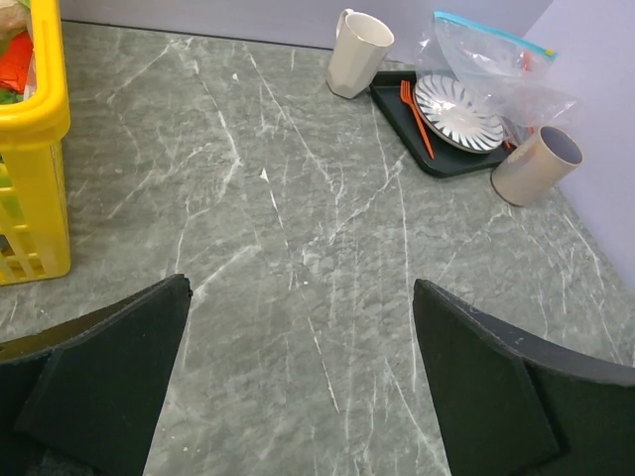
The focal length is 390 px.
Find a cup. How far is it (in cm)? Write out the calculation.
Position in the image: (364, 42)
Opposite edges: (334, 48), (380, 64)
Apparent span = sqrt((380 - 334)**2 + (64 - 48)**2) = 49 px
True span ~ 7.7 cm
Depth = focal length * true span / apparent span = 390 * 7.7 / 49 = 61.3 cm
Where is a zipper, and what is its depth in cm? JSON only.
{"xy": [440, 15], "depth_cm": 75.0}
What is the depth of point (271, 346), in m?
0.411
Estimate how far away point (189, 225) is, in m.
0.451
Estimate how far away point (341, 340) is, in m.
0.442
